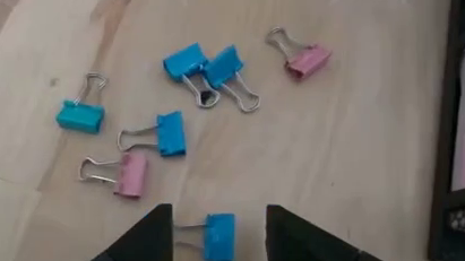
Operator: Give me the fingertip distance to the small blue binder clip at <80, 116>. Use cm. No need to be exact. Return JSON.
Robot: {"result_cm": 6}
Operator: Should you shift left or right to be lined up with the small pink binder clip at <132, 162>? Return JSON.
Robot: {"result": "left"}
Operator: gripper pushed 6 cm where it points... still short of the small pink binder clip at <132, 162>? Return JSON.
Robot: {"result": false}
